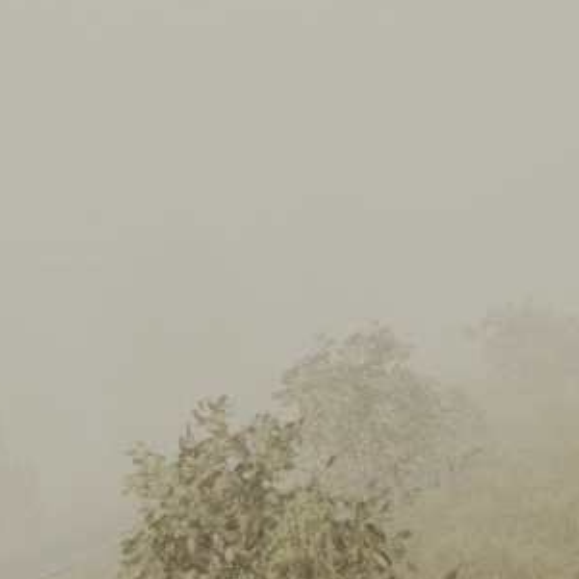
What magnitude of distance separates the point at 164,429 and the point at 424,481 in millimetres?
31832

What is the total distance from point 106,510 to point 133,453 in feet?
67.1

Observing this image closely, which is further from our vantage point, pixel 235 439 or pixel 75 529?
pixel 75 529

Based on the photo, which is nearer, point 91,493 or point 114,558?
point 114,558

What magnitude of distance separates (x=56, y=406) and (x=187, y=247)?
818 inches

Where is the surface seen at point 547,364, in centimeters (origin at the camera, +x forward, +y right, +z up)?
(1848, 813, -241)

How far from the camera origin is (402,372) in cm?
1226

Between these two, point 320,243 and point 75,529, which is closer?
point 75,529

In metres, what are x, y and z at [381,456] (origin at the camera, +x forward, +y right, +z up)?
(10.83, 1.70, -3.05)

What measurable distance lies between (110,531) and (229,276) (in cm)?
2558

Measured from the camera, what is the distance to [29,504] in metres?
26.5

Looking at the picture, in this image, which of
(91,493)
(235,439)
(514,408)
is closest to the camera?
(235,439)

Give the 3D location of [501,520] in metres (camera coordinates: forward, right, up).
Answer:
(8.33, 3.02, -3.30)

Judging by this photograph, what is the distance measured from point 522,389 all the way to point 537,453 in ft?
25.3

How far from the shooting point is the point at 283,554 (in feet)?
16.2

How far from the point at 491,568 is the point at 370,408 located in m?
5.05

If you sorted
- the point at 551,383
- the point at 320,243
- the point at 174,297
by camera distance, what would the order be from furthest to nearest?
the point at 320,243
the point at 174,297
the point at 551,383

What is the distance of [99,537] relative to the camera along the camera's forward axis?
1806cm
